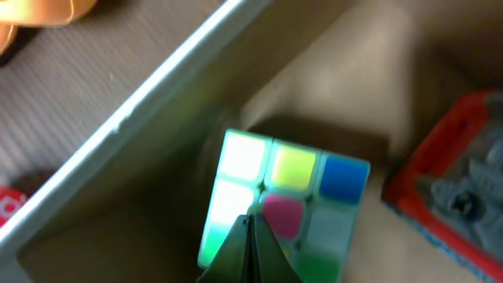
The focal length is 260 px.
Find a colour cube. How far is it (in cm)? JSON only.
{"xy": [291, 181], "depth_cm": 9.7}
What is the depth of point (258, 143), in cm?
9.9
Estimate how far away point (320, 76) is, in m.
0.150
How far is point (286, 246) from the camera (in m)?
0.097
